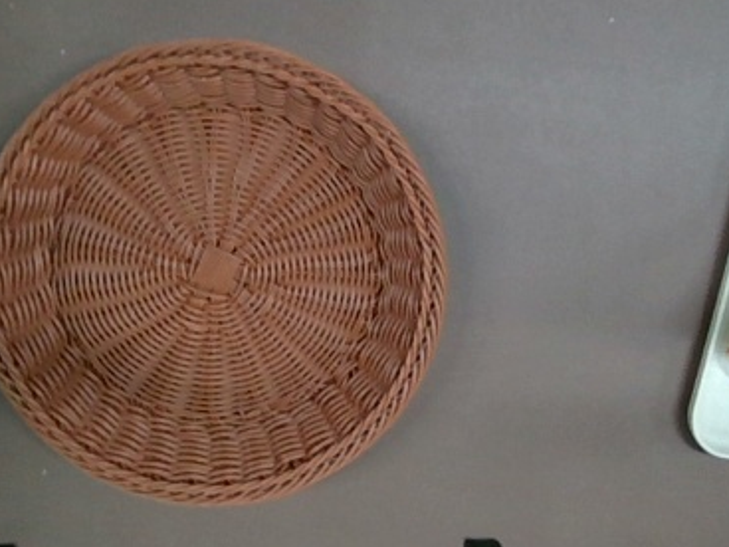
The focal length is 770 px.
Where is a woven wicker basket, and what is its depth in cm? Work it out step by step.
Location: (210, 252)
Edges: (207, 42), (207, 502)
Apparent span = 502 - 42 = 460 px
True span ≈ 28.8 cm
Depth = focal length × true span / apparent span = 770 × 28.8 / 460 = 48.2 cm
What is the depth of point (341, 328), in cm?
52.9
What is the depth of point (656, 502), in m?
0.58
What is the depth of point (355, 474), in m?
0.56
